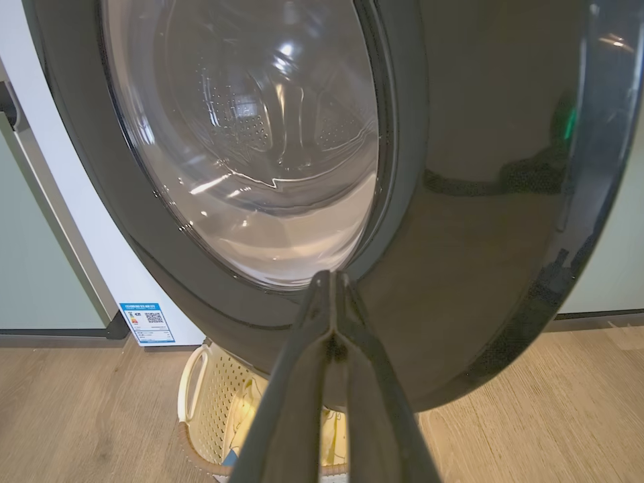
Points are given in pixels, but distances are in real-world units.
Going straight from the spot at (170, 431) to the spot at (19, 428) covers 271 mm.
The spot at (170, 431) sits 547 mm from the camera.
From the viewpoint of this photo, the spot at (166, 443) is 532 mm away.
